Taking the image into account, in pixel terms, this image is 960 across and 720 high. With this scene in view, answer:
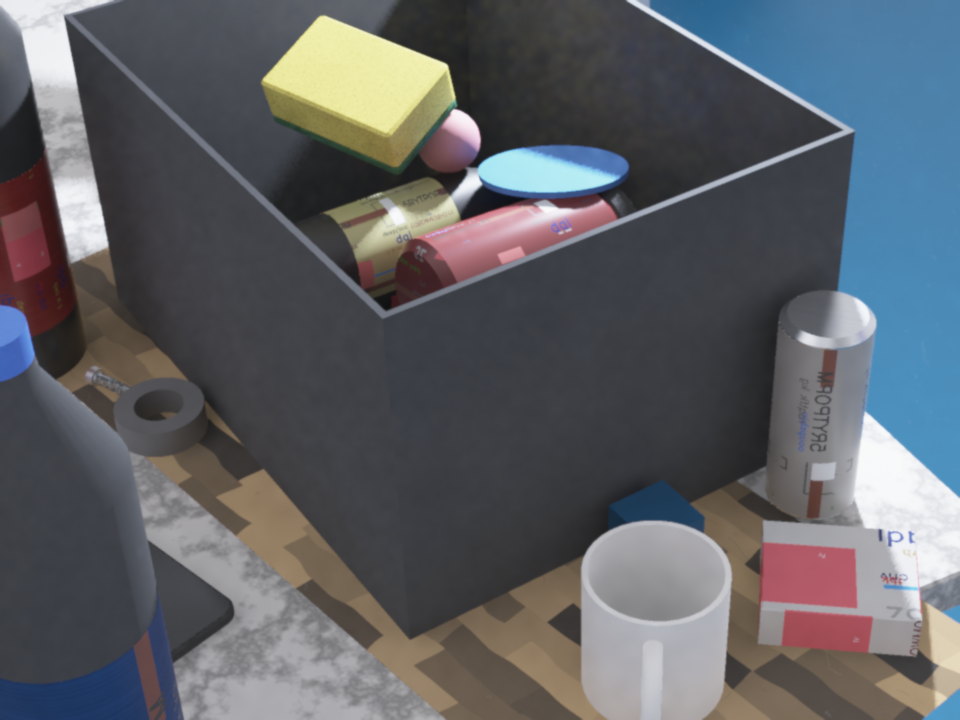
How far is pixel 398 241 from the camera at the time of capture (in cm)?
108.1

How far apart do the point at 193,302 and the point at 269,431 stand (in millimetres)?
102

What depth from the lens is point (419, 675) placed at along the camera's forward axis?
0.95 metres

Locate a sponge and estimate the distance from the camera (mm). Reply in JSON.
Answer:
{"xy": [360, 94], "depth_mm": 1069}

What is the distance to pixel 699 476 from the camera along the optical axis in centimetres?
104.9

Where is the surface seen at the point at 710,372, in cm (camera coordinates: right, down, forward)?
(13.1, 0.7, 100.4)

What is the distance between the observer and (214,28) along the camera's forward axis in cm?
117.5

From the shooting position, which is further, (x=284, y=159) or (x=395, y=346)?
(x=284, y=159)

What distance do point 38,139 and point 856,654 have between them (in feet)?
1.90

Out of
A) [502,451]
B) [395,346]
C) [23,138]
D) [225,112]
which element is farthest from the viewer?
[225,112]

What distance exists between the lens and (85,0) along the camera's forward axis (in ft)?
5.36

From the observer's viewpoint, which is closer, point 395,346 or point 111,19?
point 395,346

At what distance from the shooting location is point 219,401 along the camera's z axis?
1125 millimetres

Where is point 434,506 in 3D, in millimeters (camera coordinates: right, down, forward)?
(-24, 77, 931)

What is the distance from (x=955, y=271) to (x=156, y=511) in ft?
5.91

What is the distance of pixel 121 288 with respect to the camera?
1.23 metres

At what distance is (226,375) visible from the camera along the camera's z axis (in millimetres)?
1092

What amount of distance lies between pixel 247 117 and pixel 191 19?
89mm
